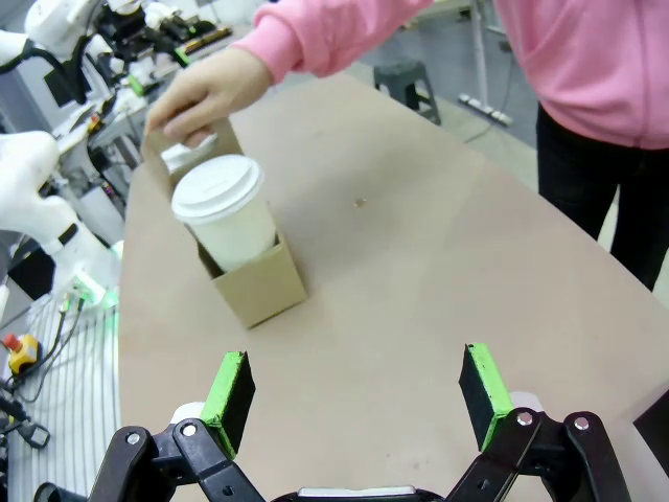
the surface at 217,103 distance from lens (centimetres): 32.3
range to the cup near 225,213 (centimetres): 32.2
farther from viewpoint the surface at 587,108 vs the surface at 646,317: surface at 587,108
